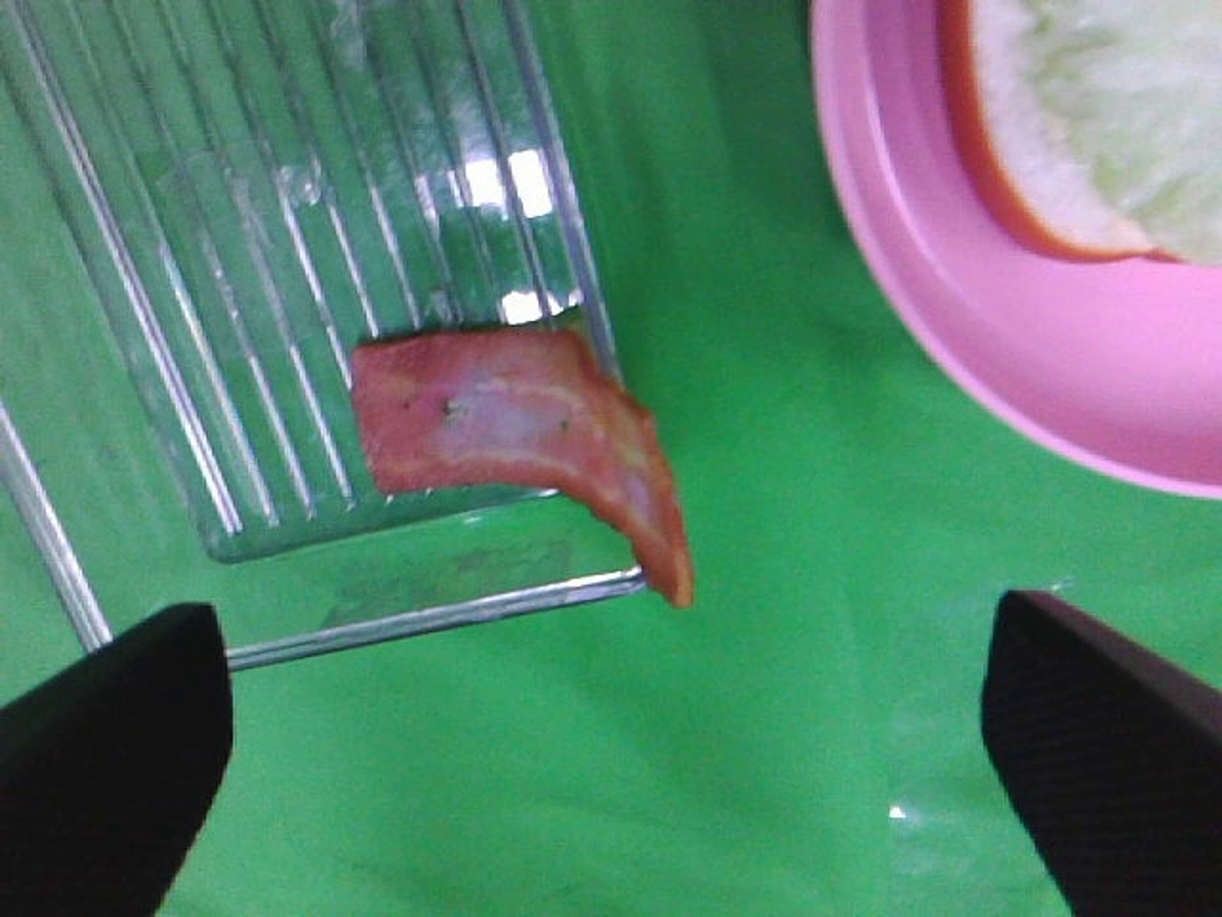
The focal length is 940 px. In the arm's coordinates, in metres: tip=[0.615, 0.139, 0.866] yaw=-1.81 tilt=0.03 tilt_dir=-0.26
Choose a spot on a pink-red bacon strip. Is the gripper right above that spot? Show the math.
Pink-red bacon strip: pixel (506, 405)
Where the gripper would land: (600, 434)
Gap right in the image ≈ -0.023 m
Gap up in the image ≈ -0.007 m (measured in the arm's xy plane; from this camera angle, the point appears above the landing spot)
Image right, in the arm's axes = (cos(yaw), sin(yaw)) = (cos(-1.81), sin(-1.81)) = (-0.237, -0.972)
Image up, in the arm's axes = (-sin(yaw), cos(yaw)) = (0.972, -0.237)
Move = gap right × image right + gap up × image up = -0.023 × (-0.237, -0.972) + (-0.007) × (0.972, -0.237) = (-0.001, 0.024) m
Goal = tip + move = (0.615, 0.139) + (-0.001, 0.024) = (0.614, 0.163) m
Length of the move = √((-0.001)² + 0.024²) = 0.024 m
Lined up (within 0.02 m)? 0.024 ≥ 0.02, so no
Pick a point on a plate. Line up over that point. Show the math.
Plate: pixel (1096, 358)
Where the gripper would land: (600, 434)
Gap right in the image ≈ 0.119 m
Gap up in the image ≈ 0.011 m
Image right, in the arm's axes = (cos(yaw), sin(yaw)) = (cos(-1.81), sin(-1.81)) = (-0.237, -0.972)
Image up, in the arm's axes = (-sin(yaw), cos(yaw)) = (0.972, -0.237)
Move = gap right × image right + gap up × image up = 0.119 × (-0.237, -0.972) + 0.011 × (0.972, -0.237) = (-0.018, -0.118) m
Goal = tip + move = (0.615, 0.139) + (-0.018, -0.118) = (0.597, 0.021) m
Length of the move = √((-0.018)² + (-0.118)²) = 0.119 m
Lined up already (within 0.02 m)? 0.119 ≥ 0.02, so no
